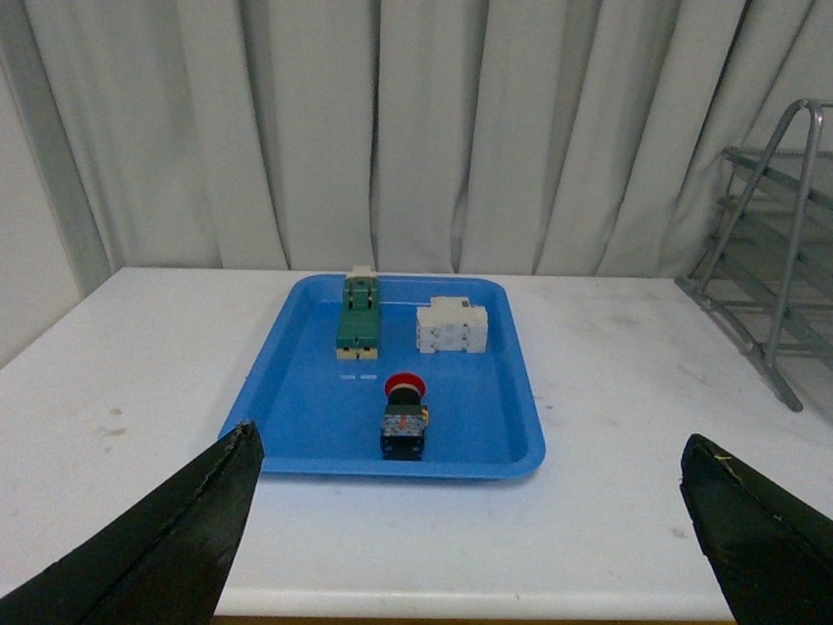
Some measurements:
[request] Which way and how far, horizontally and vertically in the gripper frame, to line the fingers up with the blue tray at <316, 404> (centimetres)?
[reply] left by 10.4, down by 25.2
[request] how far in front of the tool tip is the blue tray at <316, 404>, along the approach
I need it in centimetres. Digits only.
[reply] 31.7
